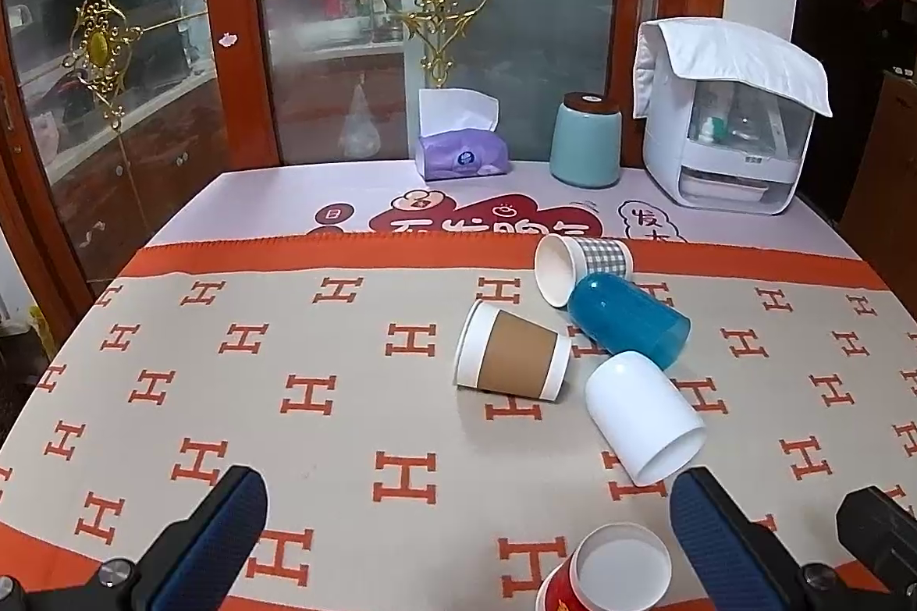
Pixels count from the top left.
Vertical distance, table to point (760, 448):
0 mm
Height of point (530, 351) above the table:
51 mm
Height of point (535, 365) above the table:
45 mm
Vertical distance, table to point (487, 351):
53 mm
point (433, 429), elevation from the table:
0 mm
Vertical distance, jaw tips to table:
192 mm
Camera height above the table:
305 mm
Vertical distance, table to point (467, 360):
46 mm
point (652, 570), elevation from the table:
74 mm
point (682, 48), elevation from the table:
247 mm
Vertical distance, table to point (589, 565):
73 mm
